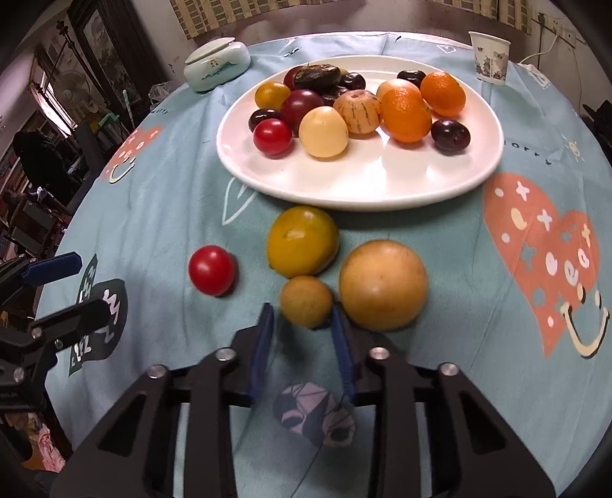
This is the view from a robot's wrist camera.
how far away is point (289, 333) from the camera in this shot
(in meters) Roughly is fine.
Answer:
0.13 meters
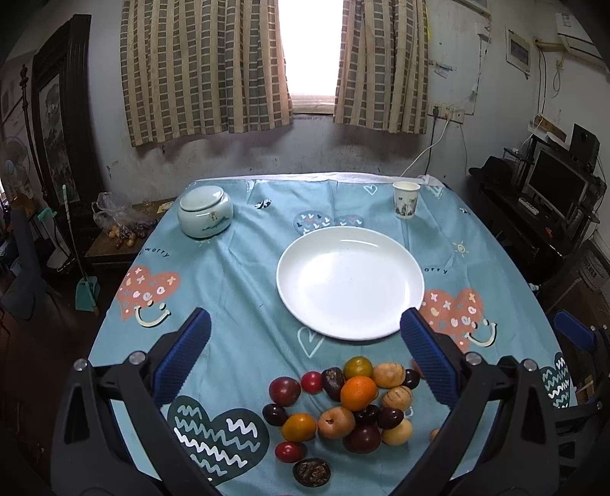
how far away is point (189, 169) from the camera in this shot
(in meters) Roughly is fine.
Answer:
1.15 meters
